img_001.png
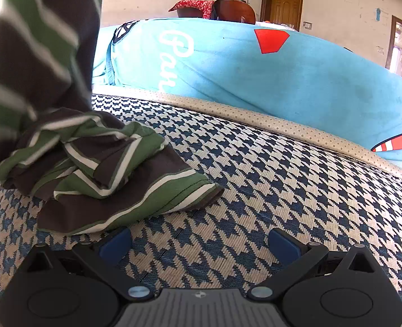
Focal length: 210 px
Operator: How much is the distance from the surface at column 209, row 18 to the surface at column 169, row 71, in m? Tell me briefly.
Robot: approx 1.233 meters
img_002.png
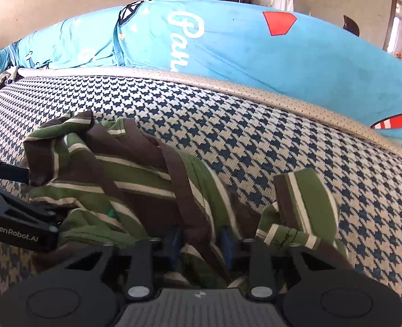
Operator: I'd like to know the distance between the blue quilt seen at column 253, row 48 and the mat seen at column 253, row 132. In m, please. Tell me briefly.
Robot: Roughly 0.174 meters in a straight line.
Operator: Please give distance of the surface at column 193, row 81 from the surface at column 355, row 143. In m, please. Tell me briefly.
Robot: approx 0.295 meters
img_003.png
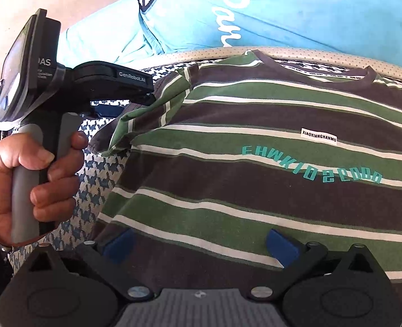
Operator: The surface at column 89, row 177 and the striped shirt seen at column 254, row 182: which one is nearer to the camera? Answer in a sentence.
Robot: The striped shirt seen at column 254, row 182 is in front.
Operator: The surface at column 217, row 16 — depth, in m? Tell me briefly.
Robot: 0.310 meters from the camera.
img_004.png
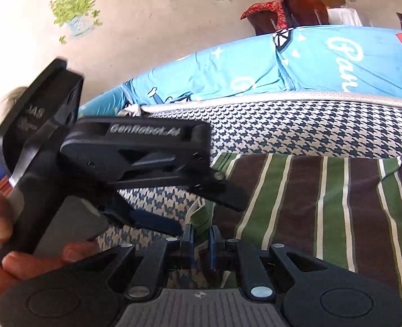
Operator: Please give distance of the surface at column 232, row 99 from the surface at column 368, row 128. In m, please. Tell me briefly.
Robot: About 0.356 meters.
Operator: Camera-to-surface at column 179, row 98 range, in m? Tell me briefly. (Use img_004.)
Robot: Close to 0.674 meters.
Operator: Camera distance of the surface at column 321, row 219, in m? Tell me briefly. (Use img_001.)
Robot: 0.157 meters.
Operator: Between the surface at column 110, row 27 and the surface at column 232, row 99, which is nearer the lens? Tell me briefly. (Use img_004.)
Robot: Closer: the surface at column 232, row 99
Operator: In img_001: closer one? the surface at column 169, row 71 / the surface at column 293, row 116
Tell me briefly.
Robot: The surface at column 293, row 116, it seems.
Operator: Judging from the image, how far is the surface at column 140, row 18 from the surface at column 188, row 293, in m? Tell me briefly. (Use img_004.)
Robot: Straight line: 1.661 meters.
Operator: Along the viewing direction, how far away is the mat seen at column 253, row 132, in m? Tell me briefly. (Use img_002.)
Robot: Roughly 0.262 meters from the viewpoint.
